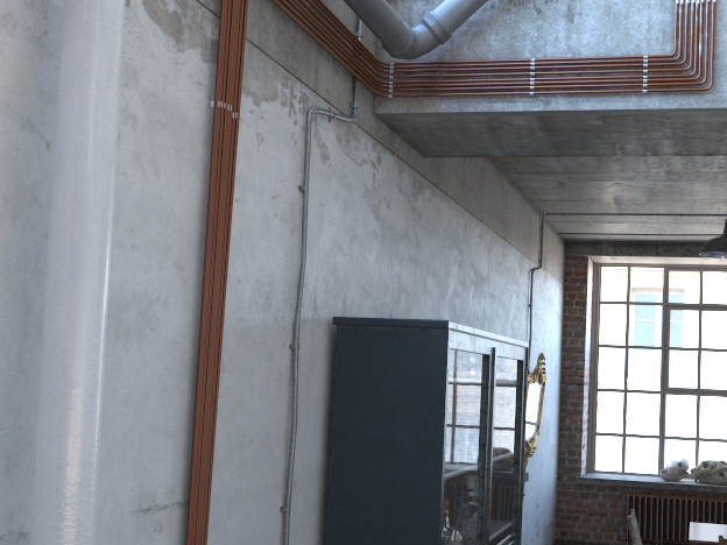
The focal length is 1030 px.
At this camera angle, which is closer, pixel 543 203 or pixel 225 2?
pixel 225 2

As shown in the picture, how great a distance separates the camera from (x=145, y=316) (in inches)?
133

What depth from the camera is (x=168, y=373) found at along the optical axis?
353cm

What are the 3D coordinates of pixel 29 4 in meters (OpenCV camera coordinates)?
(-0.87, -0.70, 2.81)

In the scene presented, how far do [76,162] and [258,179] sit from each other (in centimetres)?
160

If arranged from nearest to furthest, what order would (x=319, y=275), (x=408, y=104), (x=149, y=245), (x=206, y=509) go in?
(x=149, y=245) < (x=206, y=509) < (x=319, y=275) < (x=408, y=104)

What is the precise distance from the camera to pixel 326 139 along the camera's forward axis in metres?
4.93

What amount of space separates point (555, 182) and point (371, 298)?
4.43 meters

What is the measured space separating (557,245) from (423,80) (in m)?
7.57

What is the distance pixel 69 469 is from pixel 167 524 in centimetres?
106

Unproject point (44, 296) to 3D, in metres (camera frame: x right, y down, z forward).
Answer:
(-0.79, 0.06, 2.65)

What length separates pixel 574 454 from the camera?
13.2m

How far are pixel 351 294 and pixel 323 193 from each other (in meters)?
0.64

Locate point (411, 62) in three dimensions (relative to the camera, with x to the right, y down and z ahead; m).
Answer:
(0.26, -1.12, 5.51)

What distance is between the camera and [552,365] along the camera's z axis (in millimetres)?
12547

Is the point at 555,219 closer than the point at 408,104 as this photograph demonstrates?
No

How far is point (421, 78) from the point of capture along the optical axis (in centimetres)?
551

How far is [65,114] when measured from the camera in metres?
2.65

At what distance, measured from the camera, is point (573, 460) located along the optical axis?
1316cm

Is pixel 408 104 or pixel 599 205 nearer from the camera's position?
pixel 408 104

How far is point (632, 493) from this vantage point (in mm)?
12885

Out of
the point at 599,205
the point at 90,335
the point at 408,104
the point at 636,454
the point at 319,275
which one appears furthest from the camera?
the point at 636,454

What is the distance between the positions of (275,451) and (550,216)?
7641 mm
